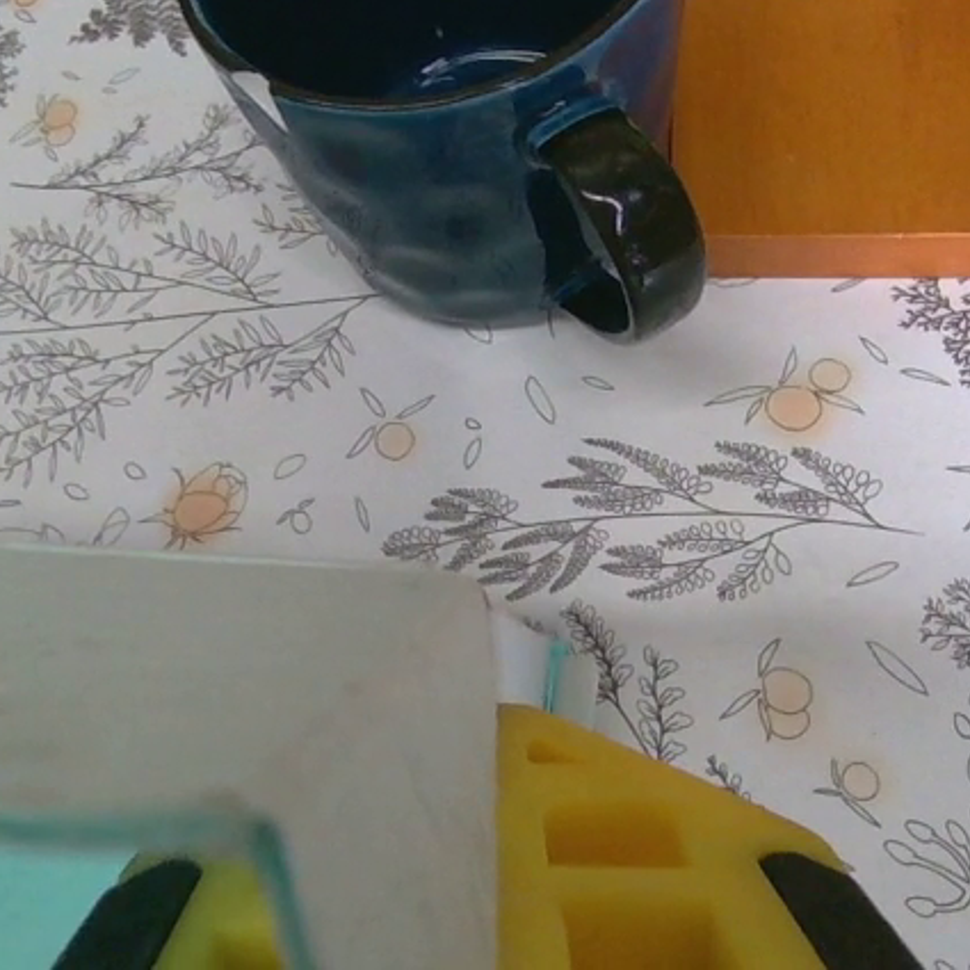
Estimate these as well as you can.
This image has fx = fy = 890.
Q: Which side of the orange wooden board at (939, 90) are the gripper jaws on in the image, right or left?
A: left
Q: Does the straight-line distance between the gripper's fingertips and the dark blue mug exceed 11 cm? (Y/N)
A: Y
Q: Would the fingertips stop short of being level with the orange wooden board at (939, 90) if the gripper moved 27 cm the way it points? (Y/N)
A: N
